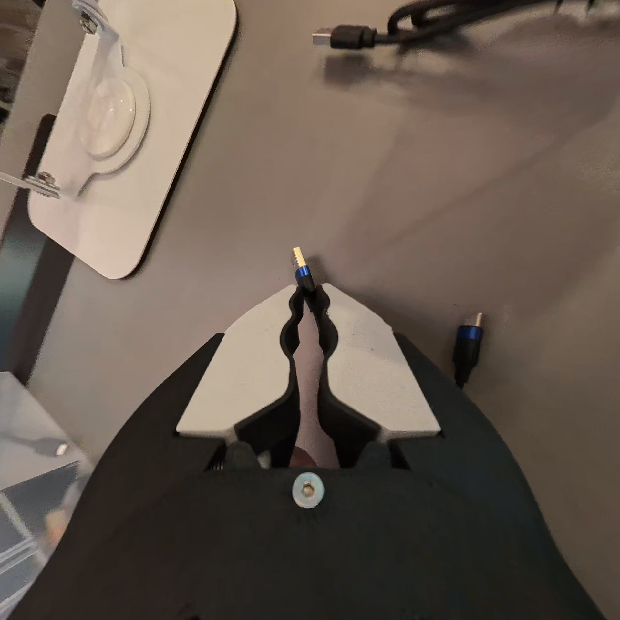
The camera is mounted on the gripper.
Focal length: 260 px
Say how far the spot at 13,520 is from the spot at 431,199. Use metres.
0.299 m
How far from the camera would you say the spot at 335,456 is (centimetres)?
14.7 cm
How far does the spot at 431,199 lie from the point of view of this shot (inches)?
5.4 in
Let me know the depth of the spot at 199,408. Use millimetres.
68 mm
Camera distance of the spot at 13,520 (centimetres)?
15.2 cm
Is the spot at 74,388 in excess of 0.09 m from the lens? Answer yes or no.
yes
